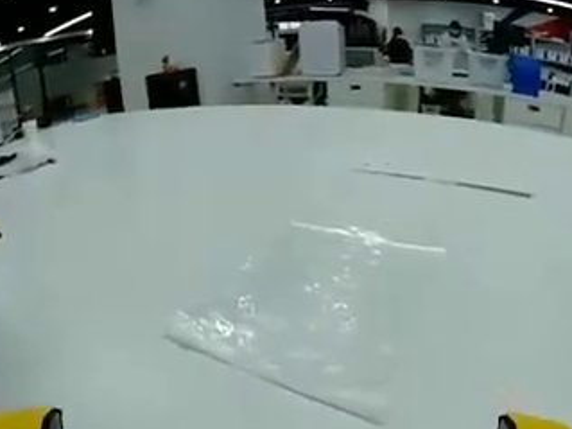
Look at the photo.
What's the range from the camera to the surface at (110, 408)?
7.8 in
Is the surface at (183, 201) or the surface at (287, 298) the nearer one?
the surface at (287, 298)
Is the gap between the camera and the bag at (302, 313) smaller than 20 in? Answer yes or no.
yes
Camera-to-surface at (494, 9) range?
203.7 in
